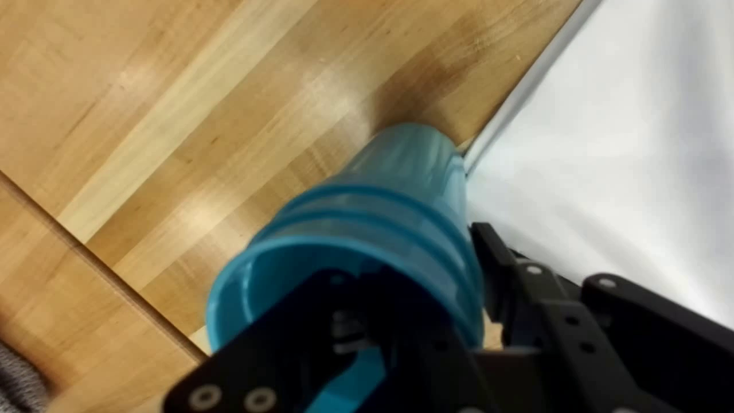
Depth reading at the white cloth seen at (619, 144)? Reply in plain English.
Close to 21.2 cm.
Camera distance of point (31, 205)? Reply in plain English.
Maybe 29.9 cm.
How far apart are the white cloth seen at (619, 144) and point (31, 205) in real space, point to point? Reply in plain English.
I get 37.8 cm.
